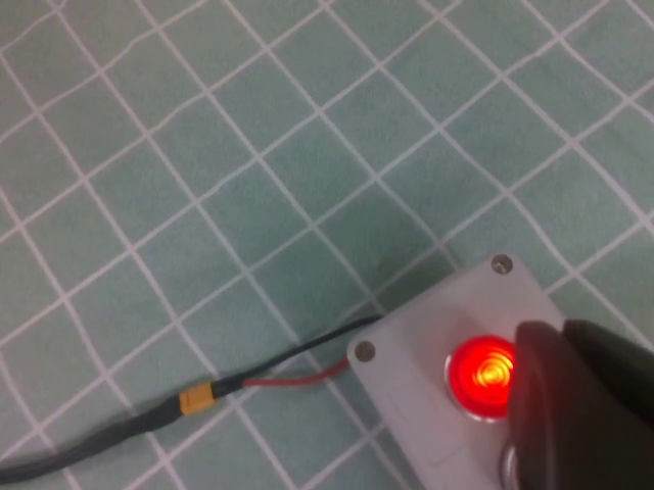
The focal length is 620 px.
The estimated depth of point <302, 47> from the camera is 34.3 centimeters.
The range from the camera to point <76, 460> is 28.7 centimeters.
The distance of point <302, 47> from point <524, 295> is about 19.6 centimeters.
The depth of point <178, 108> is 34.0 centimeters.
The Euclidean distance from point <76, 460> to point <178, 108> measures 18.7 centimeters.
